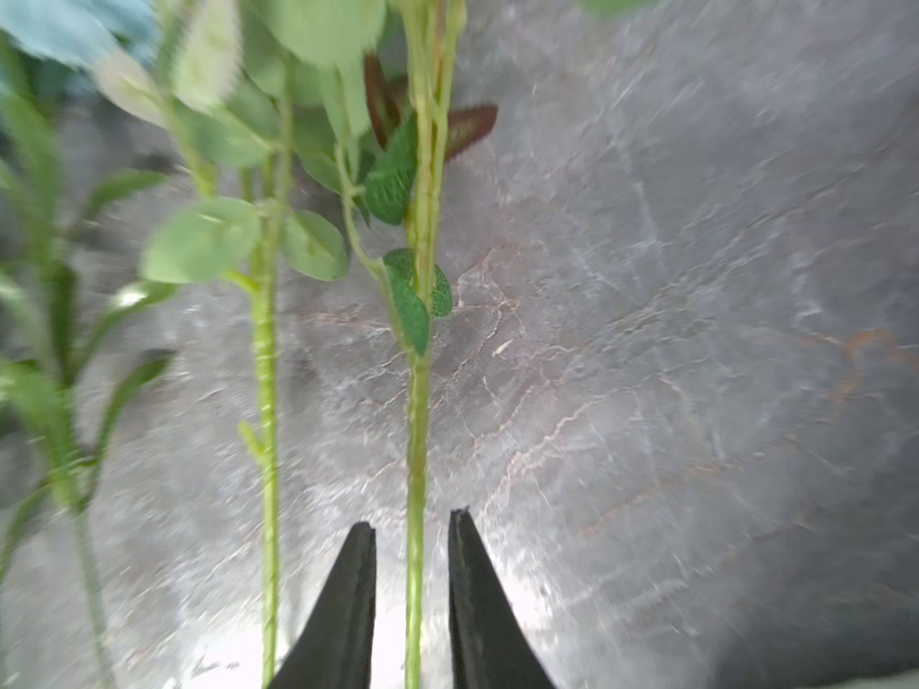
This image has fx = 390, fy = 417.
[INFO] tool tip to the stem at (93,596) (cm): 14.2
